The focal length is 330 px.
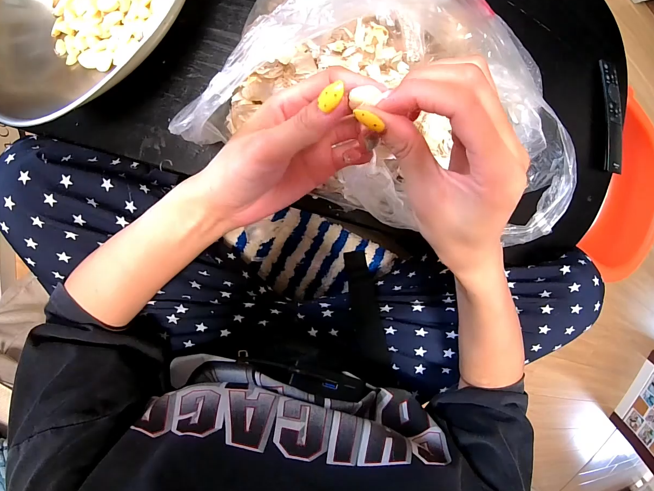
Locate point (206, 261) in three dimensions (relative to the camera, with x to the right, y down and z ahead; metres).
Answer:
(-0.137, 0.018, 0.363)

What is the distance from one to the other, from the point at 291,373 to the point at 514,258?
0.29 meters

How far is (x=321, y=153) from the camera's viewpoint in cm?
20.4

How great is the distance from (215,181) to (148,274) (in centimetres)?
10.0

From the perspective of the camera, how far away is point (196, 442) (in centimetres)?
18.6

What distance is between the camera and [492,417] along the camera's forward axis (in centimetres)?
25.2

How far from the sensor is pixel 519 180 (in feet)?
0.41

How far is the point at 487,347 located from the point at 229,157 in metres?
0.24

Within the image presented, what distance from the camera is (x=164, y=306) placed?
330 millimetres

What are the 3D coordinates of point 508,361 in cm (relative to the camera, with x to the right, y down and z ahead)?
(16.3, 10.0, 25.1)

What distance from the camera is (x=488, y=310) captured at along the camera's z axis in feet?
0.68

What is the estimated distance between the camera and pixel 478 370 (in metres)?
0.27

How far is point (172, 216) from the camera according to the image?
0.20 m

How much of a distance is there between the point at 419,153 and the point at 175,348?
0.33m

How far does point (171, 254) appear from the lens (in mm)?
219

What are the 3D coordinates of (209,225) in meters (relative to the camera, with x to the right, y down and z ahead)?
(-0.076, -0.014, 0.209)
